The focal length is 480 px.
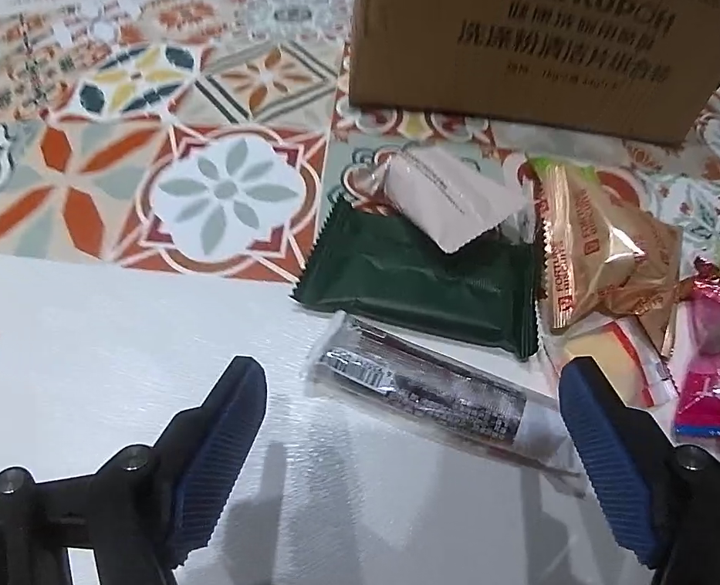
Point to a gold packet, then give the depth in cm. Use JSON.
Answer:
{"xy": [605, 255], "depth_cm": 16.3}

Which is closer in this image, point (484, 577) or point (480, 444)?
point (484, 577)

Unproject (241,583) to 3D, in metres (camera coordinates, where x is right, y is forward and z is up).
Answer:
(-0.039, 0.127, -0.092)

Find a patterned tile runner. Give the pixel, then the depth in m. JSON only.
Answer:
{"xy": [57, 147], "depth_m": 0.224}

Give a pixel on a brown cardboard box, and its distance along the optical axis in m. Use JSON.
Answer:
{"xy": [543, 1], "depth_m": 0.189}

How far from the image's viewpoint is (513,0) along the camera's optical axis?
191 millimetres

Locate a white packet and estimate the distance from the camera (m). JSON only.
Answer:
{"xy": [451, 197], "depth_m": 0.182}

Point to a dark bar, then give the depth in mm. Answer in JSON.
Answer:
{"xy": [443, 398], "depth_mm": 150}

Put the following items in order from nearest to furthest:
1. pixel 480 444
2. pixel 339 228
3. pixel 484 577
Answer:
pixel 484 577
pixel 480 444
pixel 339 228

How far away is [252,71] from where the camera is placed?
0.894 feet

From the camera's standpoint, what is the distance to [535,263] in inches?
7.56

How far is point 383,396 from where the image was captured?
0.499 ft

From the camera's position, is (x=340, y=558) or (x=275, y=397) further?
(x=275, y=397)

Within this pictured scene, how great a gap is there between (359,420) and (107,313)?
0.354 feet

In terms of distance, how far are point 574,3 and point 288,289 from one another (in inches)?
7.72

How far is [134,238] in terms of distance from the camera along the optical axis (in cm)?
19.5

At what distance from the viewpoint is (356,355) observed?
0.156m

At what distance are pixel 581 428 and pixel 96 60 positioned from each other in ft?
1.193

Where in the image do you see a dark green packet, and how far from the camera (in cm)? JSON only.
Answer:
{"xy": [420, 282], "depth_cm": 18.1}

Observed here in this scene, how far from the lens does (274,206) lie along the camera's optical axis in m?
0.210

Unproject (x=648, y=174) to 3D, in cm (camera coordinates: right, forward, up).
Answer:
(17.9, 24.9, 7.1)

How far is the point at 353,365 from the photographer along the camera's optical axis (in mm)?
154

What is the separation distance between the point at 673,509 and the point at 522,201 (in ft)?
0.490
